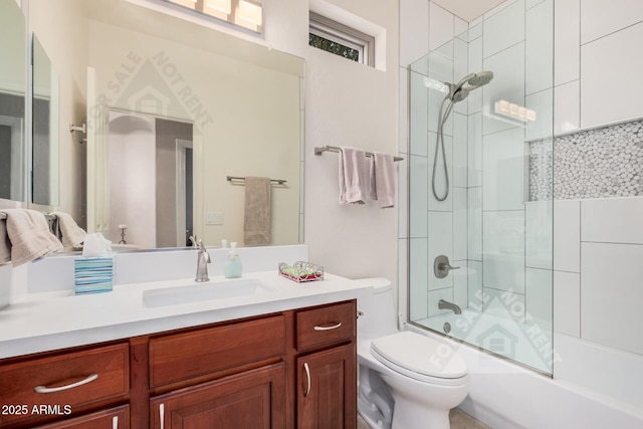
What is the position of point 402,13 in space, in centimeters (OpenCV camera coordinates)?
(57, -142, 207)

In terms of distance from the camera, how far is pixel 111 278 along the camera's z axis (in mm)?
1081

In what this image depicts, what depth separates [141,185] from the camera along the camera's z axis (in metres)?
1.27

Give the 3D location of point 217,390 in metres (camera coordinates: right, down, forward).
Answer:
(-0.32, 0.54, 0.89)

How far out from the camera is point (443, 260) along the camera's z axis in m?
2.08

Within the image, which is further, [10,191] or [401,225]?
[401,225]

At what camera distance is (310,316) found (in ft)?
3.51

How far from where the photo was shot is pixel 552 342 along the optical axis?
1.42m

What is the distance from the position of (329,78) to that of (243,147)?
0.70 meters

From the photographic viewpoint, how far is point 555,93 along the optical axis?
6.19 ft

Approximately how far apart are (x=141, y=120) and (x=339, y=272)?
130 centimetres

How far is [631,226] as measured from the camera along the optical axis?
1.57 metres

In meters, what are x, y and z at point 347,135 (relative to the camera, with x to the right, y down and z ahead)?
(0.16, -0.50, 1.84)

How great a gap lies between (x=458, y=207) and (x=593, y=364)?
1131mm

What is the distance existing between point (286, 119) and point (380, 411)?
5.60ft

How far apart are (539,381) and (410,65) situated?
2033 mm

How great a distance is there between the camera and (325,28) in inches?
73.7

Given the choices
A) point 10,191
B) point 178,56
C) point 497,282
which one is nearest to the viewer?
point 10,191

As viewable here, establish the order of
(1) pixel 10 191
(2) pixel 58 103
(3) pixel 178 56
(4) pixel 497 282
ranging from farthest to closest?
(4) pixel 497 282 → (3) pixel 178 56 → (2) pixel 58 103 → (1) pixel 10 191

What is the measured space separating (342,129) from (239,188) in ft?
2.47

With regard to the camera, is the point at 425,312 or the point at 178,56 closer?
the point at 178,56

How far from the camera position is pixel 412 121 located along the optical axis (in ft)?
6.92

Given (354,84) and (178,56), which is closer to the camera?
(178,56)
